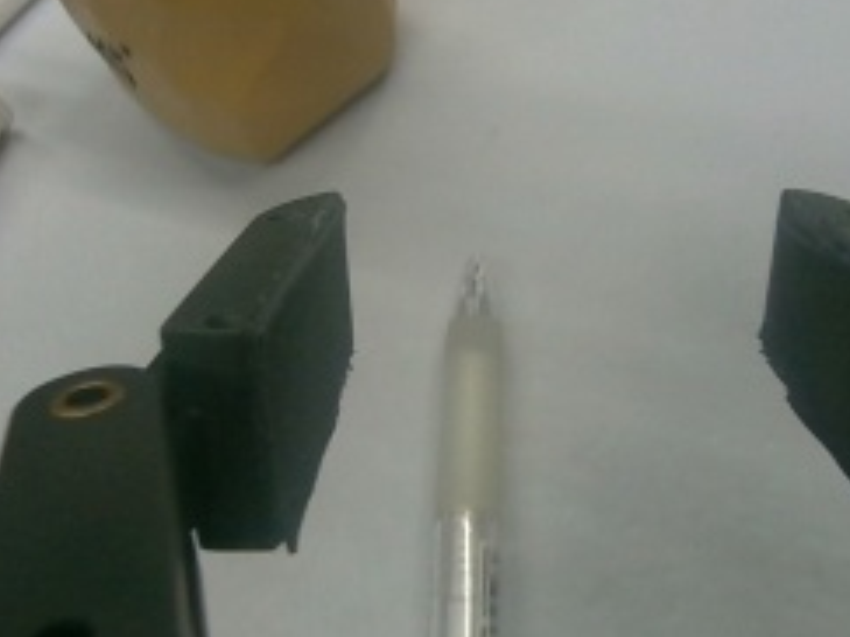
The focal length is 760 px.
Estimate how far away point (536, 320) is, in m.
0.162
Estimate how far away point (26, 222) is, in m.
0.192
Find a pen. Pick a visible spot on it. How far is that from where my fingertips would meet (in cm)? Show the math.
Where the fingertips would meet: pixel (566, 296), depth ≈ 11.2 cm
Pen: pixel (470, 425), depth ≈ 15.2 cm
Forward = object depth - fingertip depth = 15.2 - 11.2 = 4.0 cm
Right of the fingertips ≈ -1.6 cm
Down from the fingertips ≈ 2.8 cm
Straight-line distance = sqrt(forward^2 + right^2 + down^2) = sqrt(4.0^2 + (-1.6)^2 + 2.8^2) = 5.1 cm
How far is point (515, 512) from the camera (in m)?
0.142
